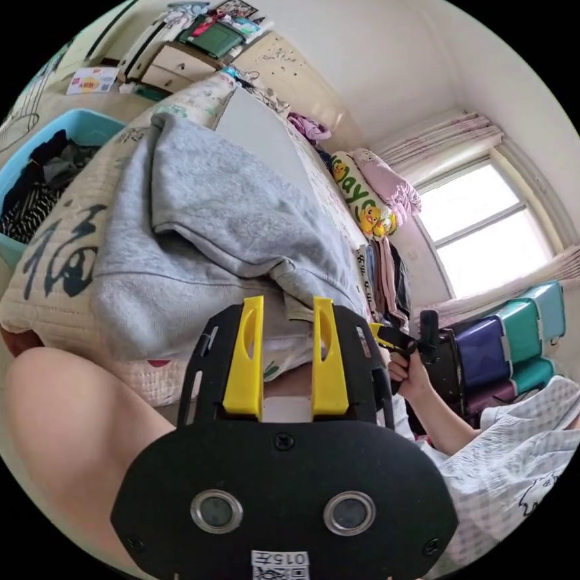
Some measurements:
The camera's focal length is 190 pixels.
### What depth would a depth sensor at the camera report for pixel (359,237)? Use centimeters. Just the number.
124

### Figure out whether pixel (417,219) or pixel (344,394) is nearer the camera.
pixel (344,394)

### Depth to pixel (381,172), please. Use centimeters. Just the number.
132

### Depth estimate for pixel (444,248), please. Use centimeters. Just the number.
162

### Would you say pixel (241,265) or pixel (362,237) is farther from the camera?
pixel (362,237)

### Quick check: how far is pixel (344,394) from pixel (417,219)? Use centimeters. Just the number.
230

